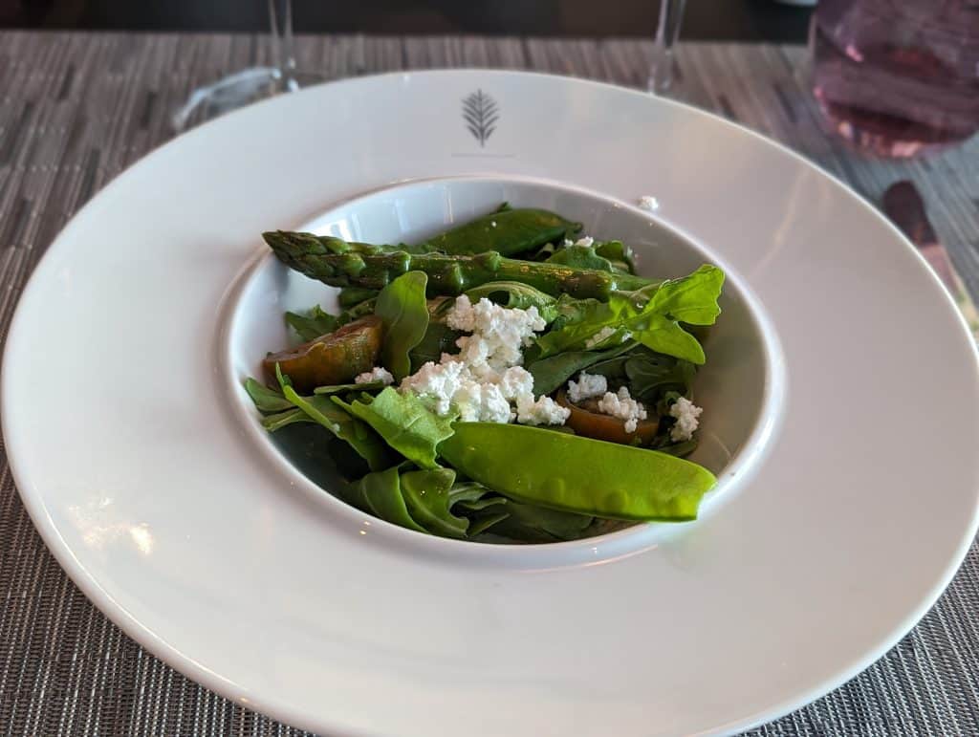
Tell me the distance between the arugula leaf at pixel (648, 317) and the salad at pixel (495, 379). Measure in mm. Return JSON. -> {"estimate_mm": 46}
Looking at this photo, what's the depth of the snow pea pod at pixel (577, 473)? Measure in mm. Return JSON. -> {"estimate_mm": 339}
Could you estimate how far the arugula leaf at pixel (648, 317) is from the camera? Measure in mm. Return JSON. -> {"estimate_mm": 373}
I want to know how far the salad is from the camera. Measure in mm. Return JSON. -> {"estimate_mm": 363}
What's the difference between how far the point at (232, 270) is and how far the point at (920, 511) is from the camera? Measure in mm. Return JSON. -> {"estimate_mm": 55}
The asparagus spear — depth? Measure in mm. Return JSON. -> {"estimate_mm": 392}
the camera and the point at (97, 322) less than 200 millimetres apart? Return JSON. -> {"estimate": false}
From the viewpoint of this shot, is the point at (785, 367) under 800 millimetres away? Return JSON. -> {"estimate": true}
